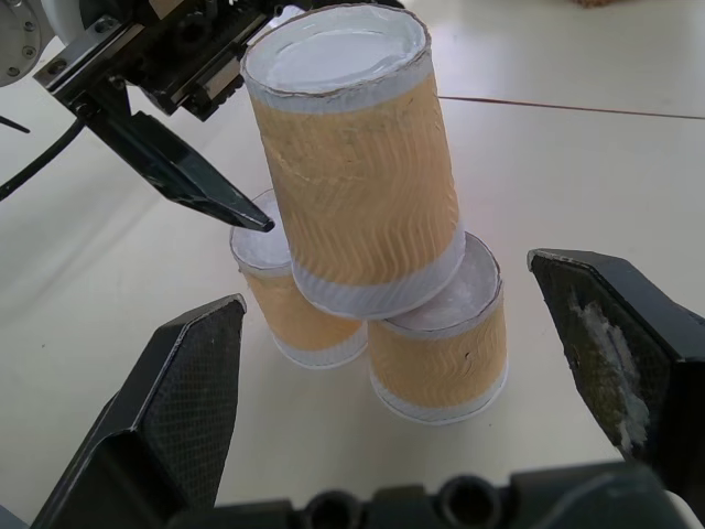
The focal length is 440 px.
Could you estimate how far the top cup @ (359, 166) is from the camera (mm)? A rough figure will do.
Close to 113 mm.
Could you estimate how far the spot at (342, 268) is from the camera (mm)? A rough figure will do.
Close to 135 mm.
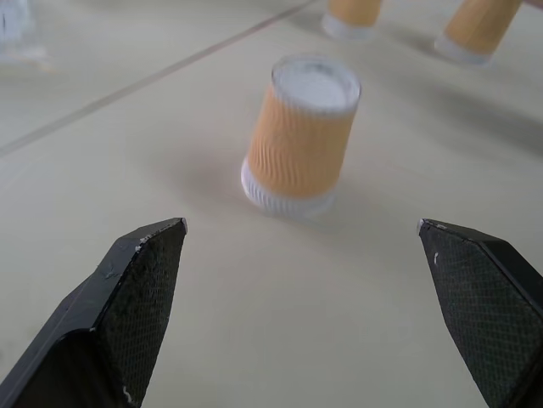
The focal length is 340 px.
Could you estimate how far the paper cup @ (298, 137) is from the camera (mm)? A rough figure will do.
Close to 197 mm.
Could you estimate how far the spot at (127, 279) is from the camera (mm)? A rough figure will do.
Close to 65 mm.
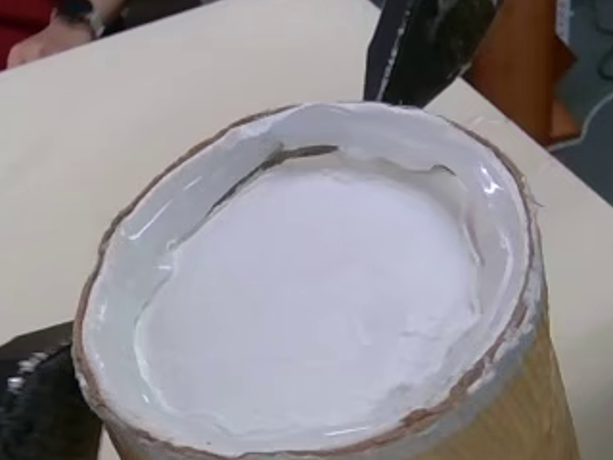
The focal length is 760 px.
Could you estimate how far the cup @ (343, 457) is from the camera (mm)? A rough figure will do.
Close to 64 mm.
Could you estimate how far the spot at (460, 252) is from the camera (mm)? A rough figure will do.
Close to 83 mm.
